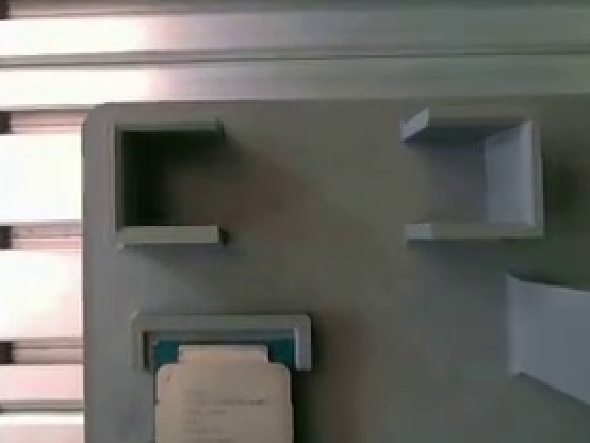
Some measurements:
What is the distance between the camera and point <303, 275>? 28.4 centimeters
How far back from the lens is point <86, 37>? 28.7 centimeters
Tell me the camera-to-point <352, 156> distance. 28.5 centimeters
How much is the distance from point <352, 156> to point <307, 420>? 8.9 centimeters
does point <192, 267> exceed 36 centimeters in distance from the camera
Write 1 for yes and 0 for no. 0
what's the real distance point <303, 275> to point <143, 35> 9.9 centimeters
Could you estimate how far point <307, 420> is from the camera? 28.3 centimeters
